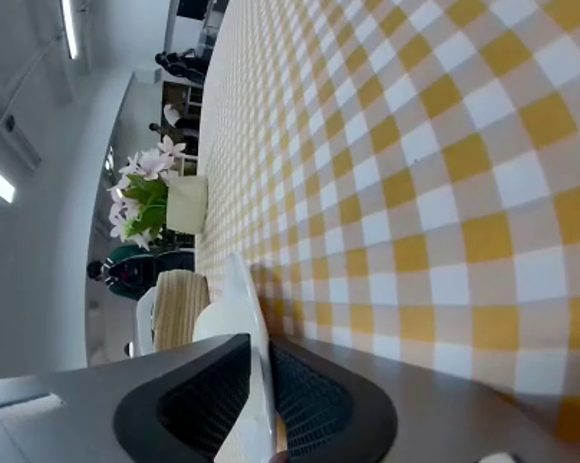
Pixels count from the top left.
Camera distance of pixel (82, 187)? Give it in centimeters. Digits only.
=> 255.5
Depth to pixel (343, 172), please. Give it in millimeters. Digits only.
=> 85
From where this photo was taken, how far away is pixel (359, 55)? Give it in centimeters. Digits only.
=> 7.5
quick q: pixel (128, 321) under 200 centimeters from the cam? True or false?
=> False
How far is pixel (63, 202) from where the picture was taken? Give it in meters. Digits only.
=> 2.337
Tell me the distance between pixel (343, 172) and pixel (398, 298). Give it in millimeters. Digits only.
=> 51
